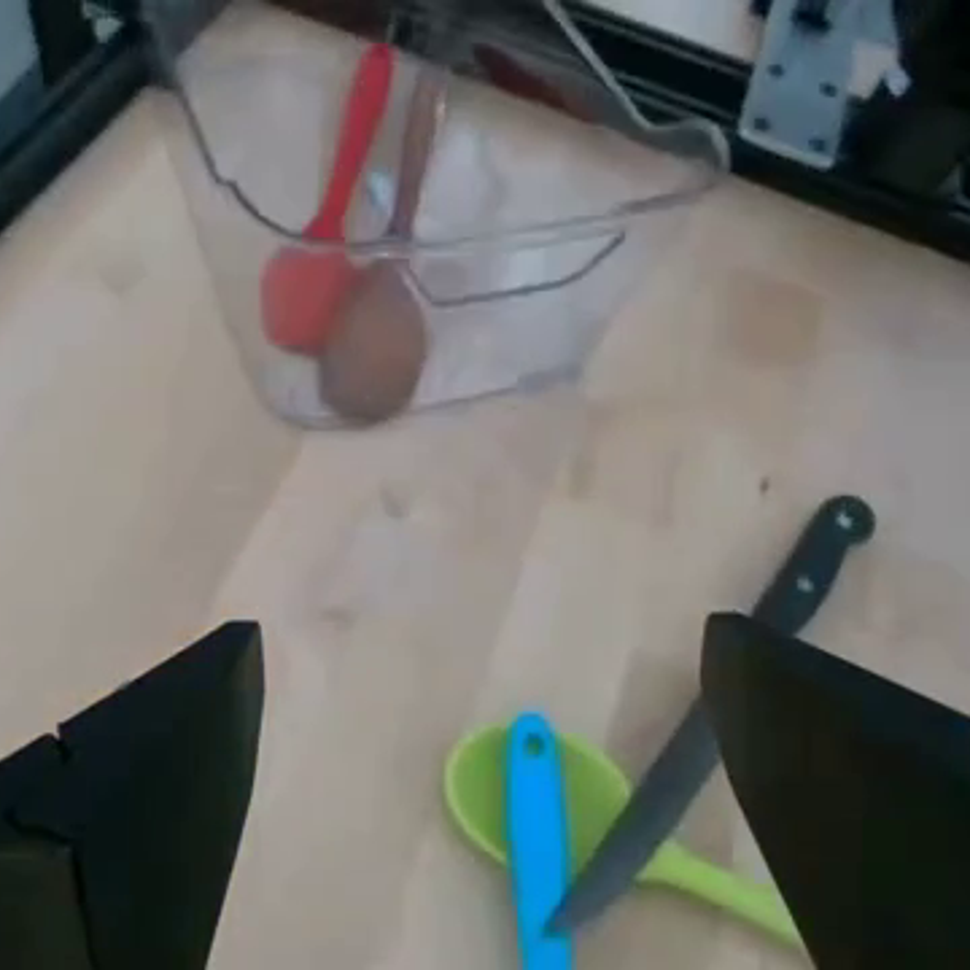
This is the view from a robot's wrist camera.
> Scanning the photo from right to left, which object comes up first: the pink handle at (367, 103) or the black-handled knife at (839, 526)?
The black-handled knife
> From the viewpoint of someone looking back toward the camera, is the black-handled knife at (839, 526) left of the pink handle at (367, 103)?
Yes
